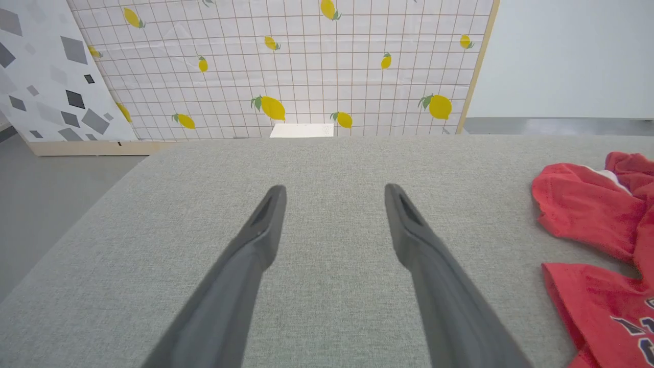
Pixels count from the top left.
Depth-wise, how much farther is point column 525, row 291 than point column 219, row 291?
approx. 0.128 m
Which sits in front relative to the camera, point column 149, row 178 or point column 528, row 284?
point column 528, row 284
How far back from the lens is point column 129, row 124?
approx. 0.948 m
